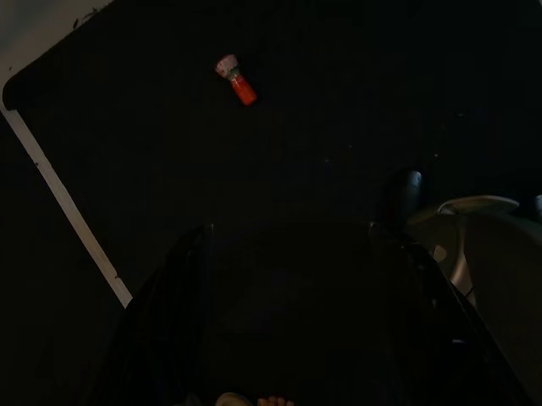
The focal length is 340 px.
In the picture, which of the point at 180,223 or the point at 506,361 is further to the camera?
the point at 180,223

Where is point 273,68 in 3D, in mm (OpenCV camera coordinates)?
(1, -227, 564)

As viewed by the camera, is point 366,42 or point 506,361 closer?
point 506,361

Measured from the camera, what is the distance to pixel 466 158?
1.806 ft

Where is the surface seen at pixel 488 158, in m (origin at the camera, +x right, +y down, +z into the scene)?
(0.351, -0.074, 0.547)

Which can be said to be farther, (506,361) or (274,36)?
(274,36)

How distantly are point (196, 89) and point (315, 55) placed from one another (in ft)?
0.685

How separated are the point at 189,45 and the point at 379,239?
57.7cm

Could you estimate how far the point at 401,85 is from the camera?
549mm

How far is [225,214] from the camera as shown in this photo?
24.33 inches

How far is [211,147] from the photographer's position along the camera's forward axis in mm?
600

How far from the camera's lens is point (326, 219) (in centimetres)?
59.7

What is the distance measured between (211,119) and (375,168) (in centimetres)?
29.5

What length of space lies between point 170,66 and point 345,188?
1.215 ft

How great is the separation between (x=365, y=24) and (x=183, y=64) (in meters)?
0.309

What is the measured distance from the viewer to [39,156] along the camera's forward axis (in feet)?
2.224

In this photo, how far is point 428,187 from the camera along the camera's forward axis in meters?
0.564

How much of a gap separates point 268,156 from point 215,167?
96 millimetres

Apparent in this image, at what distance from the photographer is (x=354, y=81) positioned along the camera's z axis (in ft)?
1.825

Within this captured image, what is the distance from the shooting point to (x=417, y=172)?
560mm

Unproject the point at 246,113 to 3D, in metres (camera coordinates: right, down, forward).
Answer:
(-0.045, -0.156, 0.585)
